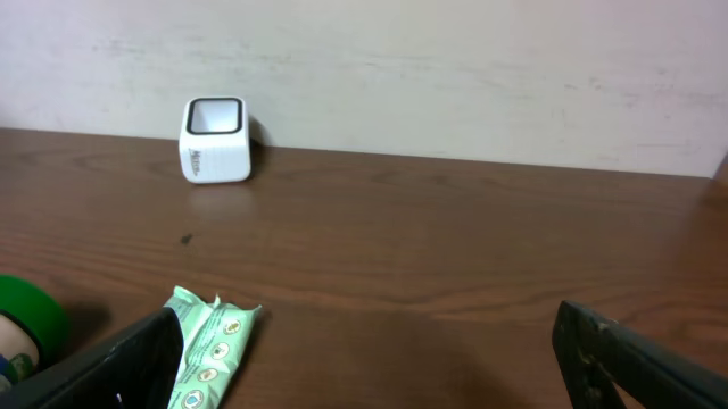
Should the gripper head left in the camera's view if it wants to get sideways closer to the green packet seen at (216,324)?
yes
If the arm must stay on the far side of the jar seen at (34,319) from the green packet seen at (216,324), which side of the jar seen at (34,319) should it be on, left or right?
left
Would panning the wrist camera slightly right bring the jar seen at (34,319) nearer the image centre?
no
